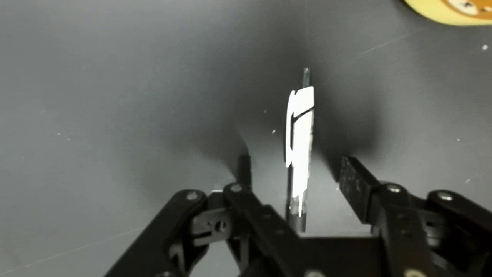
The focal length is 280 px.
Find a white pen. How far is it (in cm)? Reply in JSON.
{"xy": [301, 98], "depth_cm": 15.5}
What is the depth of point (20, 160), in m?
0.169
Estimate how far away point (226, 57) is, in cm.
15.2
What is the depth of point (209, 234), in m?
0.117
